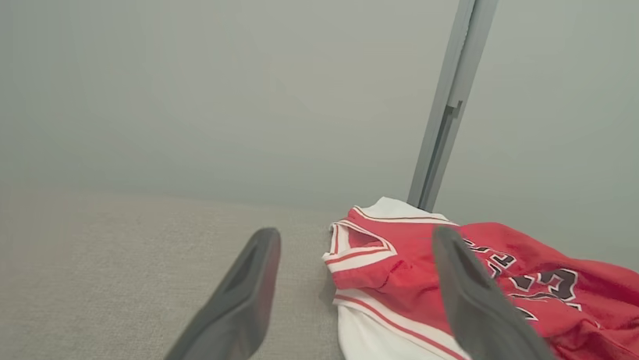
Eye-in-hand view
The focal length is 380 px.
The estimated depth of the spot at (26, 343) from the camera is 10 in.
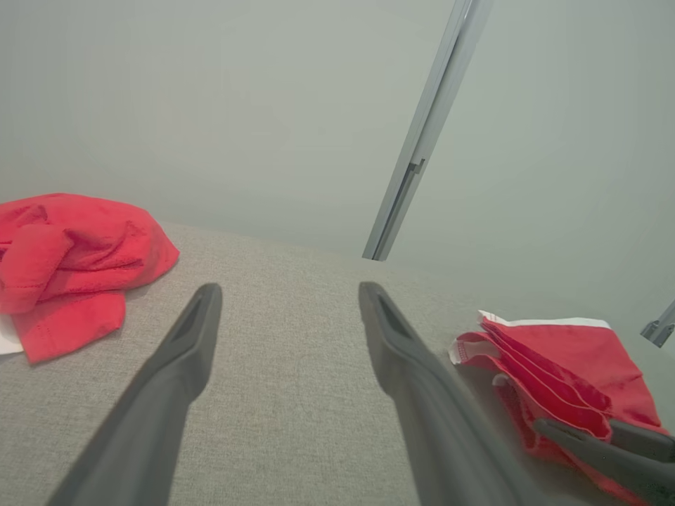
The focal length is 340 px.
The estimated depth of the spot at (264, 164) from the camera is 28 in.
